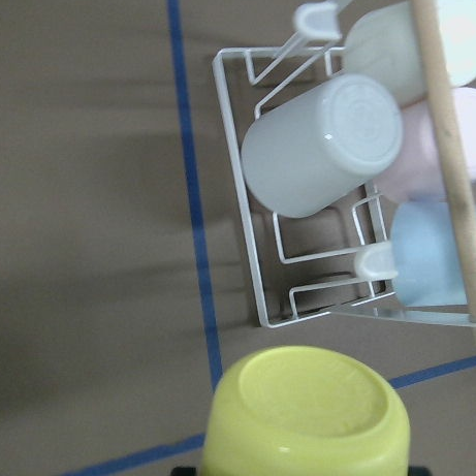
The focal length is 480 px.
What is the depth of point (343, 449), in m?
0.102
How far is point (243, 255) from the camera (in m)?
0.391
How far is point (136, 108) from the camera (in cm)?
37.0
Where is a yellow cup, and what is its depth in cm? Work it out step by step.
Pixel: (299, 411)
Edge pixels: (212, 410), (405, 410)
Size in the image = 405 − 212 = 193 px
Real size ≈ 4.6 cm
Distance from the camera = focal length × real size / size in the image = 480 × 4.6 / 193 = 11.4 cm
